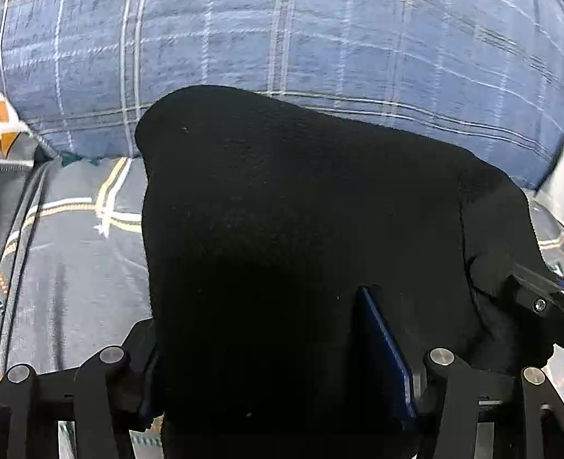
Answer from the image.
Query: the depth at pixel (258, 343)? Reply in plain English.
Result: About 9.2 cm.
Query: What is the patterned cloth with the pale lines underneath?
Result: The patterned cloth is under the black fabric.
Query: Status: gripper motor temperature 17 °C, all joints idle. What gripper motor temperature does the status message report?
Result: 17 °C
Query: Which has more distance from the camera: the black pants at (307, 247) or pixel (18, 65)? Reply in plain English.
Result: Pixel (18, 65) is further.
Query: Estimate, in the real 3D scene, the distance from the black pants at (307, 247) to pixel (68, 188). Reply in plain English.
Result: ~29.8 cm
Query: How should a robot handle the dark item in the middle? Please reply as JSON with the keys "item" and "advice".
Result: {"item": "black fabric", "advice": "Pinch a raised fold gently and lift slowly, taking care not to grab the patterned cloth underneath."}
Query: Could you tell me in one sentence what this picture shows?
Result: A bunched piece of black fabric sits in front of the gripper on top of blue and grey patterned cloth with pale lines.
